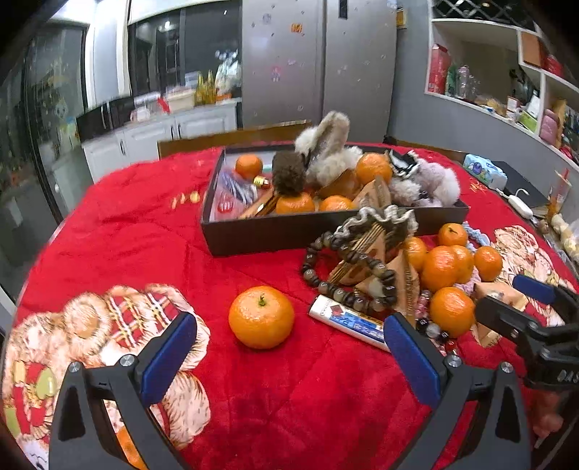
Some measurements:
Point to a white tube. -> x=347, y=322
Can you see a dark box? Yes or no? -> Yes.
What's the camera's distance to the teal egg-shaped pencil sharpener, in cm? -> No teal egg-shaped pencil sharpener in this image.
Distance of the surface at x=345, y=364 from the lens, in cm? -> 12.8 centimeters.
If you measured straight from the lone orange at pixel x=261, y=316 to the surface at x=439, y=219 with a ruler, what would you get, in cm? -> 22.7 centimeters.
